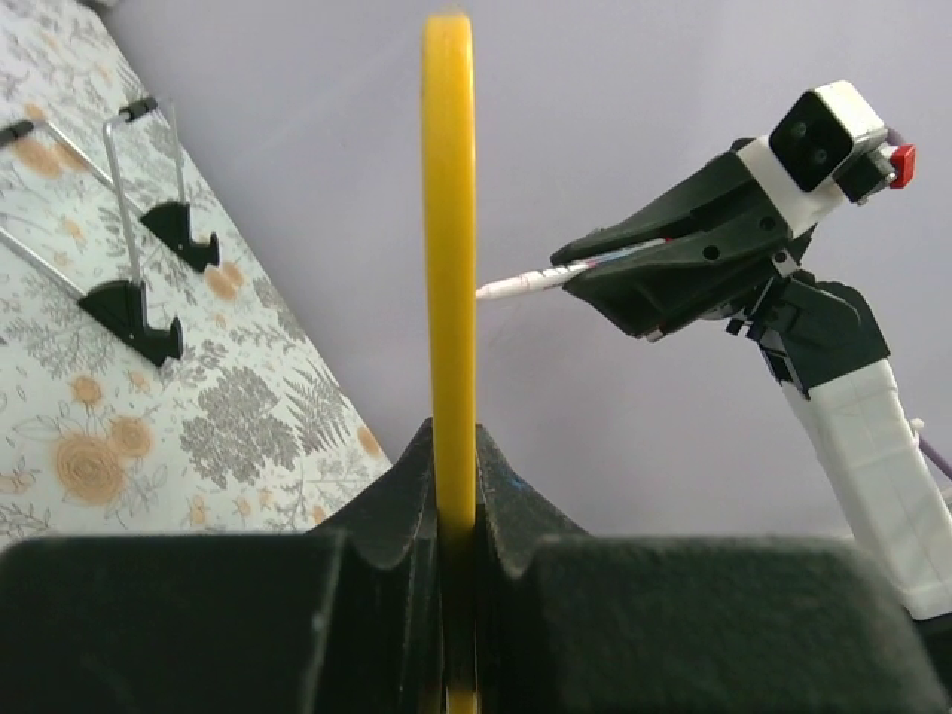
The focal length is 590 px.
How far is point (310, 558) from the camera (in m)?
0.039
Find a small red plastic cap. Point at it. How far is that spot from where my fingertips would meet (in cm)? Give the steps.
Where the fingertips would meet: pixel (458, 433), depth ≈ 14.9 cm
Small red plastic cap: pixel (903, 156), depth ≈ 29.2 cm
Ahead = object depth - fingertip depth = 29.2 - 14.9 = 14.3 cm
Right of the fingertips ≈ 22.4 cm
Down from the fingertips ≈ -12.2 cm
Total distance = √(ahead² + right² + down²) = √(14.3² + 22.4² + (-12.2)²) = 29.2 cm
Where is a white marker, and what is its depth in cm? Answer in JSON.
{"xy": [533, 281], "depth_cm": 27.6}
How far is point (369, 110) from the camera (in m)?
0.681
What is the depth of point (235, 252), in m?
0.645
